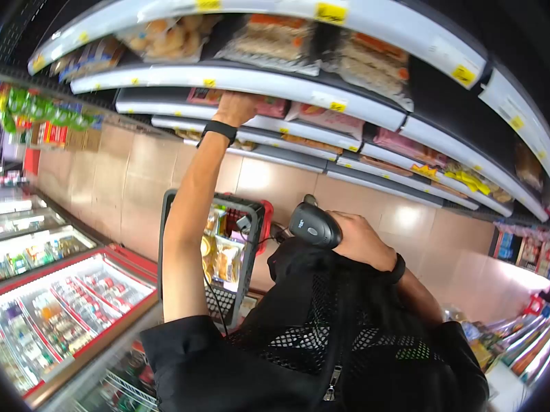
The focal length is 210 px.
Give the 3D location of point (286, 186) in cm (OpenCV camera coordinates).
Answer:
(7.7, -13.1, 140.8)

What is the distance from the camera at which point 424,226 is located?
1331mm

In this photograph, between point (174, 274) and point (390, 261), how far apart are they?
34.3 centimetres

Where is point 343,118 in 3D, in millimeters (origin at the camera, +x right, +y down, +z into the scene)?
(170, -218, 476)

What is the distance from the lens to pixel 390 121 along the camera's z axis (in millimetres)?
302

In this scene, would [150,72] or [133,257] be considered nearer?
[150,72]

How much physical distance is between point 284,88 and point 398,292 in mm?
386

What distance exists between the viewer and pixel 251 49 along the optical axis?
262 mm

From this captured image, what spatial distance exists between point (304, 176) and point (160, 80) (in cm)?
111.8

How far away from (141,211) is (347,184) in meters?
1.600

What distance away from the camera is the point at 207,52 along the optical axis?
0.923 feet

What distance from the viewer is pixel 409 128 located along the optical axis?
11.84 inches

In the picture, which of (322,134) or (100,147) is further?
(100,147)

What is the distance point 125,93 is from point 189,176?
0.599 meters

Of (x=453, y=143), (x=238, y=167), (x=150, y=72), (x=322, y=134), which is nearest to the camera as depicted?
(x=453, y=143)

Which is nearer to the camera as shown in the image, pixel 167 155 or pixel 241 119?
pixel 241 119

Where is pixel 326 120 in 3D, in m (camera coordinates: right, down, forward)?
(0.131, -0.216, 0.490)

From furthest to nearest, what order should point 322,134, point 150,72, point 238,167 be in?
point 238,167 > point 322,134 > point 150,72

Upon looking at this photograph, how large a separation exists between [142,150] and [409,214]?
7.205 feet

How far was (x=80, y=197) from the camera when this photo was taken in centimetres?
157.8

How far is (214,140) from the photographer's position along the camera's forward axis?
0.340 meters

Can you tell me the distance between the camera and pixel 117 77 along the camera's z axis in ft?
1.081

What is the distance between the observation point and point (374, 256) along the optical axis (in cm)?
32.1
